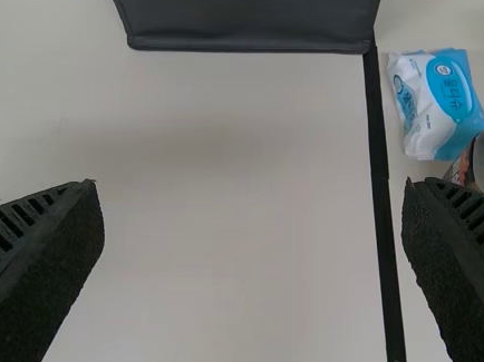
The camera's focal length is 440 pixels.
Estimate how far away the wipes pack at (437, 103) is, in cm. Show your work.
Actual span ≈ 8.4 cm
Edges: (398, 113), (476, 95)
Span in the image = sqrt((476 - 398)^2 + (113 - 95)^2) = 80 px
Depth = focal length * actual span / span in the image = 440 * 8.4 / 80 = 46.2 cm
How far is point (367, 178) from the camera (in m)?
0.47
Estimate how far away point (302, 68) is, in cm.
53.0
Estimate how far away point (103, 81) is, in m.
0.52
